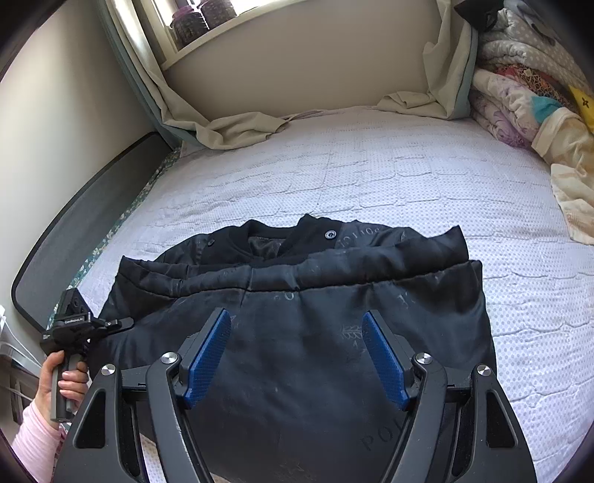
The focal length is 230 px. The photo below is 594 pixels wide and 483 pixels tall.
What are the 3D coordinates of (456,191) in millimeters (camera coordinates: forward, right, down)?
(298, 267, -105)

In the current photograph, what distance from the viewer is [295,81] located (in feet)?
2.328

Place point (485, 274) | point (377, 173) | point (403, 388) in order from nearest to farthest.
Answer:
1. point (403, 388)
2. point (485, 274)
3. point (377, 173)

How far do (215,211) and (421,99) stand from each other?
761 mm

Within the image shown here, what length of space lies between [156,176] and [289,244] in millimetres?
987

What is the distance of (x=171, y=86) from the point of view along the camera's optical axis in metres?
0.761

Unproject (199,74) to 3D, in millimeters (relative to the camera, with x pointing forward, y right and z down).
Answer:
(715, -419, -794)

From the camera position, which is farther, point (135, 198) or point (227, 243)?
point (135, 198)

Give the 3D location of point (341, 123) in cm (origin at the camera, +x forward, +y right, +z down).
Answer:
(64.8, 15.5, -42.8)

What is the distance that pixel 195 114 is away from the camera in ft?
2.638

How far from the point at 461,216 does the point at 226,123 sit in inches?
34.95

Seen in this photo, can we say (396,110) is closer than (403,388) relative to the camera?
No

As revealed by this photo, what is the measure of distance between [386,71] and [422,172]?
0.575 m

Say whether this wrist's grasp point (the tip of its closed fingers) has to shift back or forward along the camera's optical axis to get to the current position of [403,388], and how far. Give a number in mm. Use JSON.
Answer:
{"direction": "back", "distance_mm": 68}

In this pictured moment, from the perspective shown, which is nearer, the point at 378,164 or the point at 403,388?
the point at 403,388

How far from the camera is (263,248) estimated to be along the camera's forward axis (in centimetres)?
33.4

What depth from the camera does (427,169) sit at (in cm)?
35.7

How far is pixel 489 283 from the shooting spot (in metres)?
0.191

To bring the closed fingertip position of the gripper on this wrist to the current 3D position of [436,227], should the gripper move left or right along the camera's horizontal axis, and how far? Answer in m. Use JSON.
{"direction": "right", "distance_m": 0.199}

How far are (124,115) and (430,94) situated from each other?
4.458 feet

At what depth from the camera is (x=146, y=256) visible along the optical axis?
0.491 metres

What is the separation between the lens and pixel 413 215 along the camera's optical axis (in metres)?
0.305

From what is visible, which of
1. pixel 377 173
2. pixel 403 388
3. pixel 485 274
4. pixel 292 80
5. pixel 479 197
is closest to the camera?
pixel 403 388

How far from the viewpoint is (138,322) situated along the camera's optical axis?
0.256 meters

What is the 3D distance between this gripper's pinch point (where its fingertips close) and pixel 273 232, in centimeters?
23.4

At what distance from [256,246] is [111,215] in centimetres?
87.4

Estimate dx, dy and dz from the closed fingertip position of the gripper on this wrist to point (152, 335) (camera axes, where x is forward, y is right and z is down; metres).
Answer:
(0.090, -0.167, 0.058)
